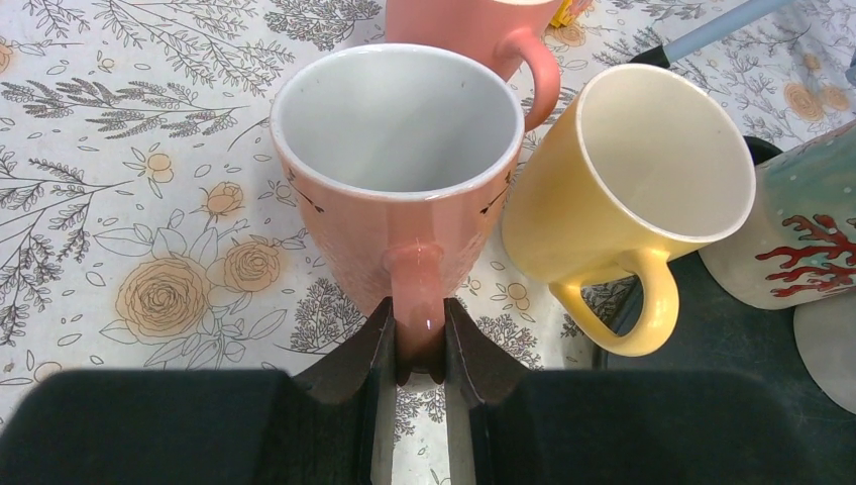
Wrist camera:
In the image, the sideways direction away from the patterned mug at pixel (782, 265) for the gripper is left.
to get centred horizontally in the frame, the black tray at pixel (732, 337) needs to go left.
